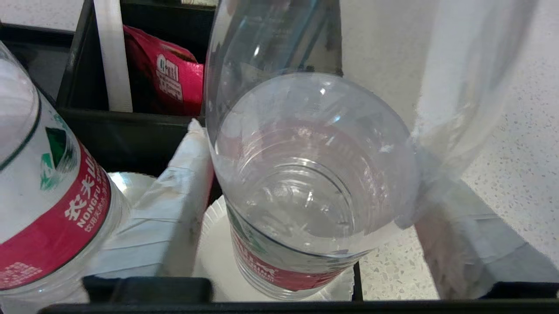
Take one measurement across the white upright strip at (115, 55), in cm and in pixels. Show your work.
Actual size ≈ 1.4 cm
Edge pixels: (102, 57), (125, 54)
Size in pixels = √((125 - 102)² + (57 - 54)²) = 23 px
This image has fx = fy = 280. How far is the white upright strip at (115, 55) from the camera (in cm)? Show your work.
Distance from the camera = focal length × actual size / size in pixels = 280 × 1.4 / 23 = 17.0 cm
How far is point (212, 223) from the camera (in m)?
0.186
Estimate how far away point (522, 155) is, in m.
0.273
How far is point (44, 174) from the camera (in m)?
0.086
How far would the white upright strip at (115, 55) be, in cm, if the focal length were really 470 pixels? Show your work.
Distance from the camera = focal length × actual size / size in pixels = 470 × 1.4 / 23 = 28.6 cm
